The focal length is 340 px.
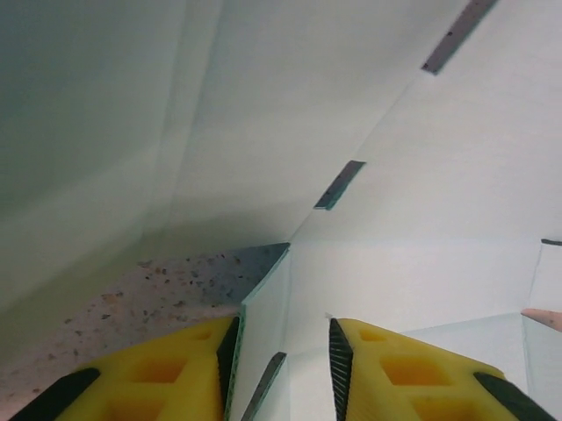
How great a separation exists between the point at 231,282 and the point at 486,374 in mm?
94

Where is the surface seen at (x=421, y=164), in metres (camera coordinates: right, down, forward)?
(0.038, -0.012, 0.093)

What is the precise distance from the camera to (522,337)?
0.178 meters

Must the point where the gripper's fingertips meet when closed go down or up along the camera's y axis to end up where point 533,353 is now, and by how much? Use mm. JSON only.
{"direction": "down", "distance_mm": 41}

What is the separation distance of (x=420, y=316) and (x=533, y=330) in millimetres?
79

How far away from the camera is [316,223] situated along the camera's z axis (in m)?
0.103

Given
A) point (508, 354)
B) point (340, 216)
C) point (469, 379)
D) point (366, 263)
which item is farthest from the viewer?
point (508, 354)

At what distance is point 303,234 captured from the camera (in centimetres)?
10.8

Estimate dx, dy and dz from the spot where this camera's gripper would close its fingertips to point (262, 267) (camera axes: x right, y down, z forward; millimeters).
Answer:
(-9, -11, 48)

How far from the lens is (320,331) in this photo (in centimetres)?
12.2

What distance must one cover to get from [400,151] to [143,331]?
0.107 m

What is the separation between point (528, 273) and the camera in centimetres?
18.0

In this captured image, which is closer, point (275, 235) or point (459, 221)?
point (275, 235)

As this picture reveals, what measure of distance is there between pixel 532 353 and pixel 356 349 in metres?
0.166

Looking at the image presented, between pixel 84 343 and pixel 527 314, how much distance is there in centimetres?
21.0

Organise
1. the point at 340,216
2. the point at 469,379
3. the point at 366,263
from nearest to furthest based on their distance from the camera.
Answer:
the point at 469,379
the point at 340,216
the point at 366,263

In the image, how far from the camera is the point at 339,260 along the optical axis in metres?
0.119

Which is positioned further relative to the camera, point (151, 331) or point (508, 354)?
point (508, 354)

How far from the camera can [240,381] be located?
3.19 inches

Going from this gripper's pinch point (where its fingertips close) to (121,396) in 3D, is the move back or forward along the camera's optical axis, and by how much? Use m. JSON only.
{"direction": "back", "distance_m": 0.037}

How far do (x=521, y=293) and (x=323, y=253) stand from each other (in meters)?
0.134

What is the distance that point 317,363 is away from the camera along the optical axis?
12.7cm

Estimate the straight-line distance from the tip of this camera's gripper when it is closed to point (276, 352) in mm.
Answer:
21

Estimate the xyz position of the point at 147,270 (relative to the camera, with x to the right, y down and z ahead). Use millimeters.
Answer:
(-50, 23, 128)

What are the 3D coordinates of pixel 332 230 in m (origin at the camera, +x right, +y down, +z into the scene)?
(0.016, 0.006, 0.110)

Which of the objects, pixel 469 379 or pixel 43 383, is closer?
pixel 469 379

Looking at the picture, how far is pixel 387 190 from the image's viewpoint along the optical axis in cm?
9.9
